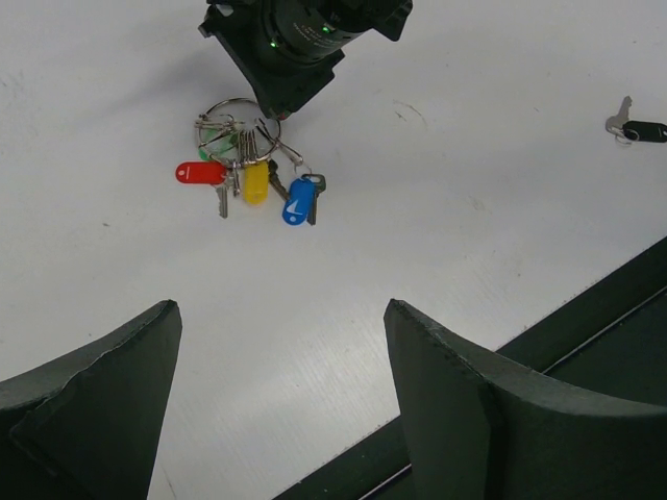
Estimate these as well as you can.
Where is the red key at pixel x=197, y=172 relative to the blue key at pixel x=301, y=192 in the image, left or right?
left
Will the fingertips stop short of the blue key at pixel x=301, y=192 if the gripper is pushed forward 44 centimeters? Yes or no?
no
